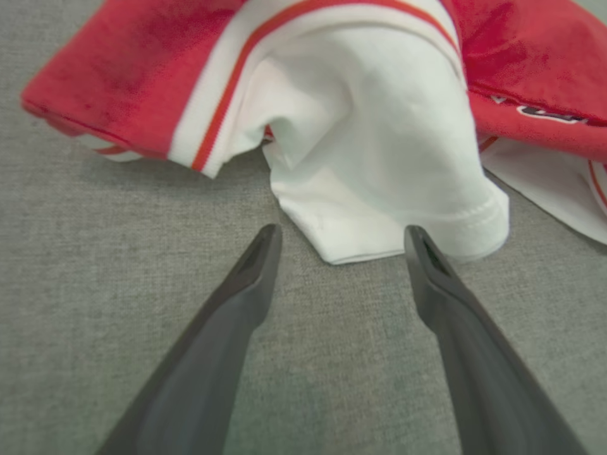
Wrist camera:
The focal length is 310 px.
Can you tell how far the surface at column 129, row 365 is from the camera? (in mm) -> 92 millimetres
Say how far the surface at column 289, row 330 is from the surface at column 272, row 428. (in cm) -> 2.8 centimetres
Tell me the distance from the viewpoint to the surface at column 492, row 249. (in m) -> 0.101 metres
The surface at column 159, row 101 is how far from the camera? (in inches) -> 3.5 inches
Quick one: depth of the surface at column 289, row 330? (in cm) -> 10.4 centimetres
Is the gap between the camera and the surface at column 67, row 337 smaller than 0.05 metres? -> No
